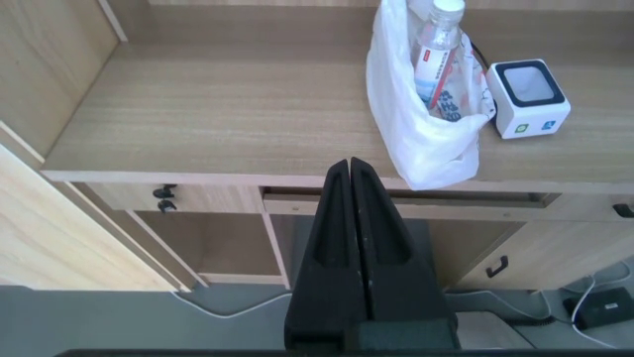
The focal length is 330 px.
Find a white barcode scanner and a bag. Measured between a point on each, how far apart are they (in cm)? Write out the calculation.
White barcode scanner: at (533, 105), depth ≈ 48.7 cm
Bag: at (430, 143), depth ≈ 38.7 cm
Offset in the image plane ≈ 20.0 cm
Depth offset = 48.7 - 38.7 = 10.0 cm
Straight-line distance = √(offset in the image plane² + depth offset²) = √(20.0² + 10.0²) = 22.4 cm
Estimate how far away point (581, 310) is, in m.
1.01
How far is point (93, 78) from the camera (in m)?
0.59
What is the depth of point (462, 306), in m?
1.04
